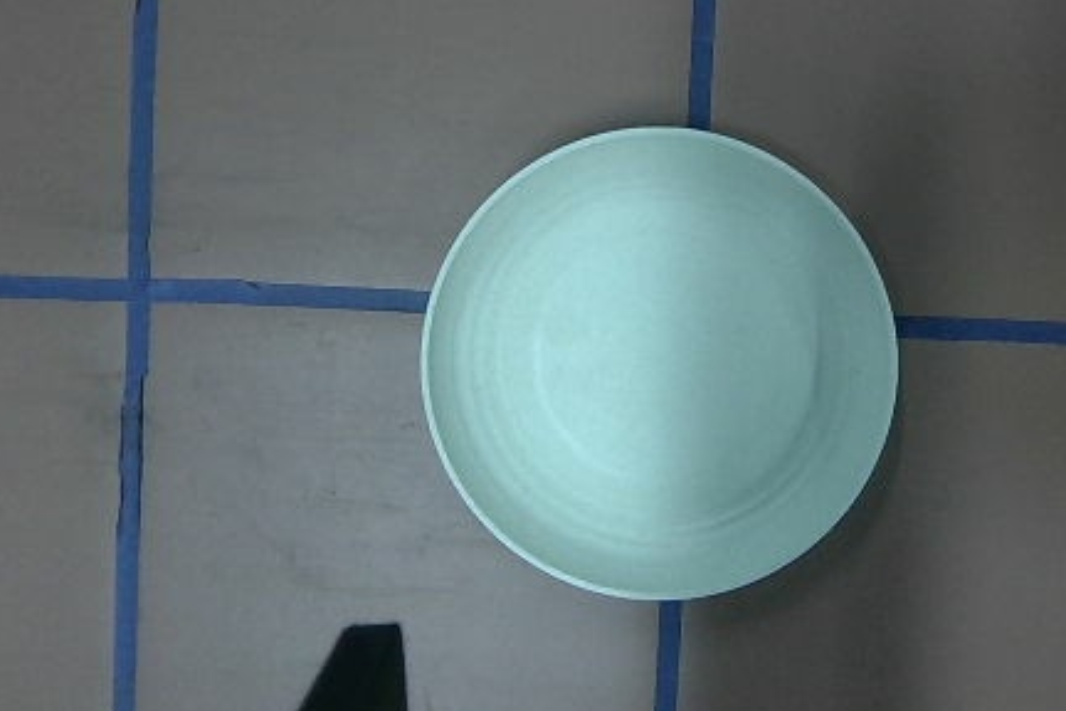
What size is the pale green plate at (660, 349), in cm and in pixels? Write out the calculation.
Physical span ≈ 20.0 cm
Edges: (423, 364), (896, 364)
Apparent span = 896 - 423 = 473 px
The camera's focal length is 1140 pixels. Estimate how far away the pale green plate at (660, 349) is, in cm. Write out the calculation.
Distance from the camera = focal length * physical span / apparent span = 1140 * 20.0 / 473 = 48.2 cm
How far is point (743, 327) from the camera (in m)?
0.50
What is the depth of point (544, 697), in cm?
51.2
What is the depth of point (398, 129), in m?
0.50
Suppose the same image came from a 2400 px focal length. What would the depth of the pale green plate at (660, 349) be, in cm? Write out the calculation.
Distance from the camera = focal length * physical span / apparent span = 2400 * 20.0 / 473 = 101.5 cm
